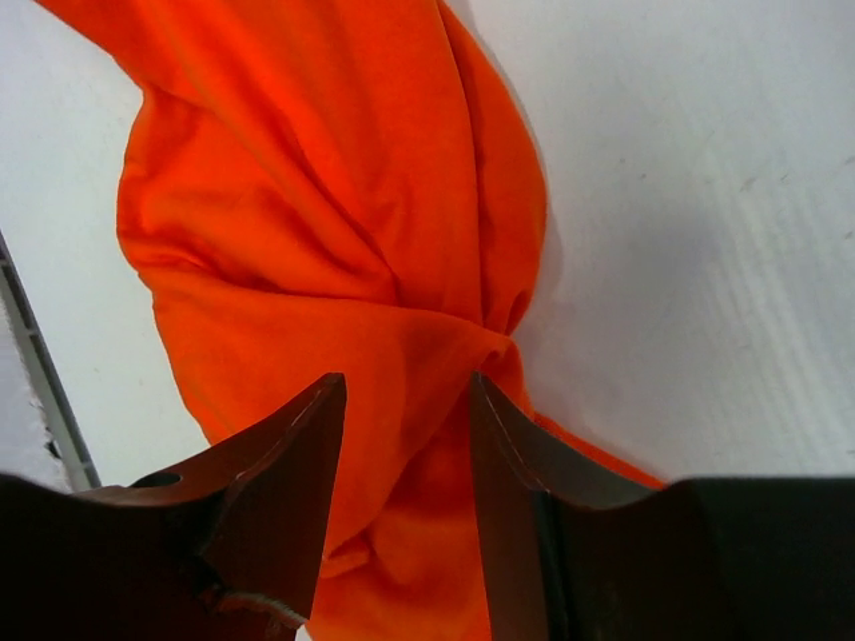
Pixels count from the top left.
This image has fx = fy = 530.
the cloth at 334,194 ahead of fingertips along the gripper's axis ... 0.084 m
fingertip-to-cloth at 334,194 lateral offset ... left 0.030 m
